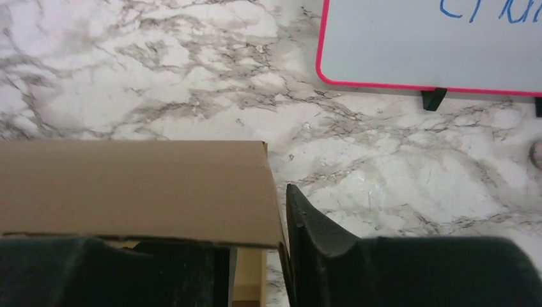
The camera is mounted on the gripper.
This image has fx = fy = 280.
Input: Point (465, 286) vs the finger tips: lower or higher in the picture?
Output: In the picture, point (465, 286) appears lower than the finger tips.
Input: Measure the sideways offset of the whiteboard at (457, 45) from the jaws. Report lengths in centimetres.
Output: Estimate: 21.0 cm right.
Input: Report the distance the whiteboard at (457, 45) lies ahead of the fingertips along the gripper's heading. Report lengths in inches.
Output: It's 8.1 in.
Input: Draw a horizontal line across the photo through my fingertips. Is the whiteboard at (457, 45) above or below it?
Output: In the photo, the whiteboard at (457, 45) is above the fingertips.
